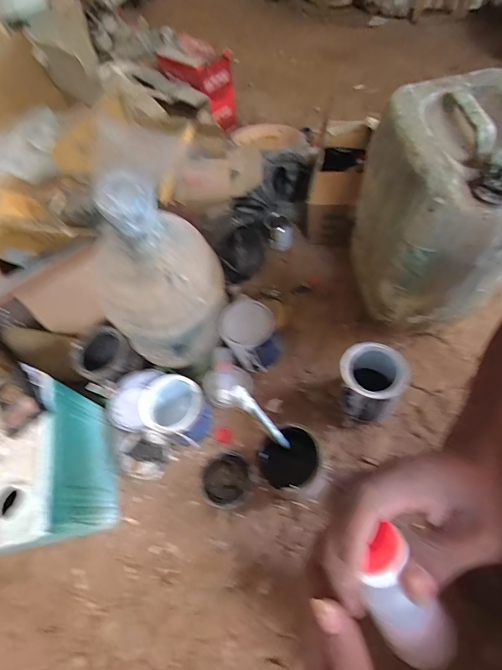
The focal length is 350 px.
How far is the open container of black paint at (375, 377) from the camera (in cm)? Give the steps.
Opposite edges: (372, 342), (372, 423)
Actual size ≈ 15.8 cm
Apparent size = 423 - 342 = 81 px
Distance from the camera = focal length * actual size / apparent size = 350 * 15.8 / 81 = 68.3 cm
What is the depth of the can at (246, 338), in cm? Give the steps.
Opposite edges: (249, 298), (249, 372)
Actual size ≈ 16.0 cm
Apparent size = 372 - 298 = 74 px
Distance from the camera = focal length * actual size / apparent size = 350 * 16.0 / 74 = 75.7 cm
